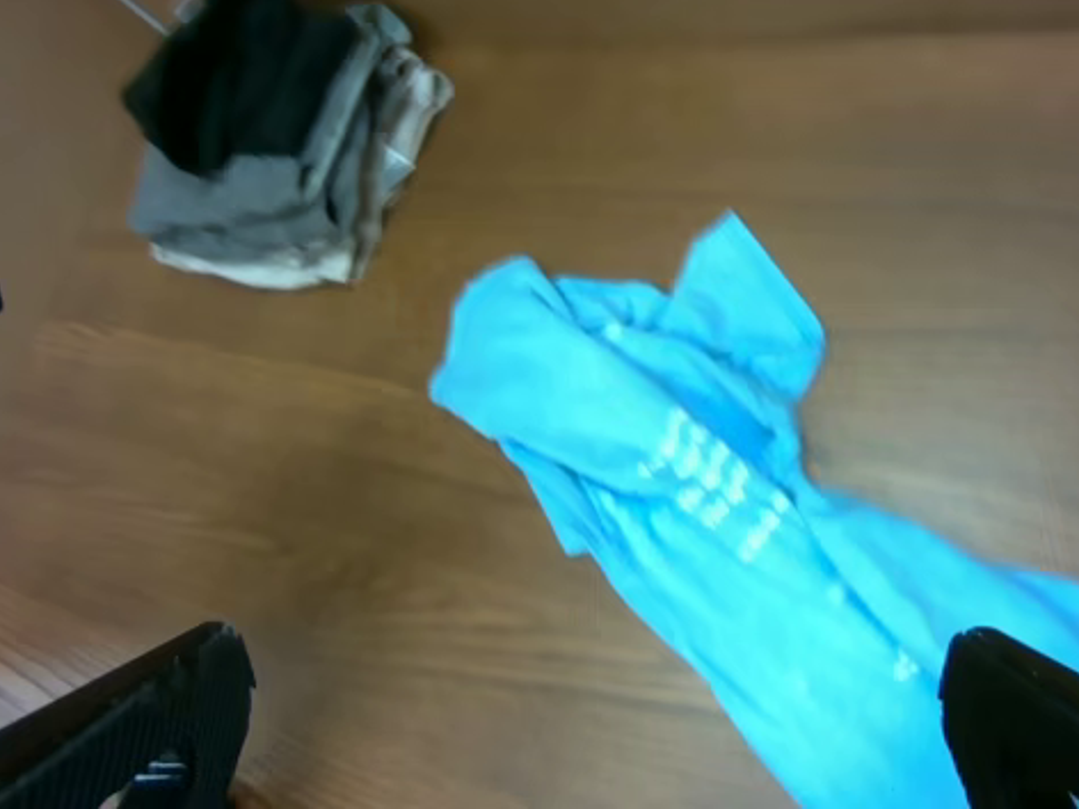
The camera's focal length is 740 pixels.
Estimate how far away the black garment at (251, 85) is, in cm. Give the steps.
True span ≈ 14.0 cm
Edges: (164, 42), (314, 117)
Span in the image = √((314 - 164)² + (117 - 42)²) = 168 px
Depth = focal length · true span / span in the image = 740 · 14.0 / 168 = 61.7 cm
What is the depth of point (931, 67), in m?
0.597
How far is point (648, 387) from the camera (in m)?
0.552
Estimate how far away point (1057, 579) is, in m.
0.456
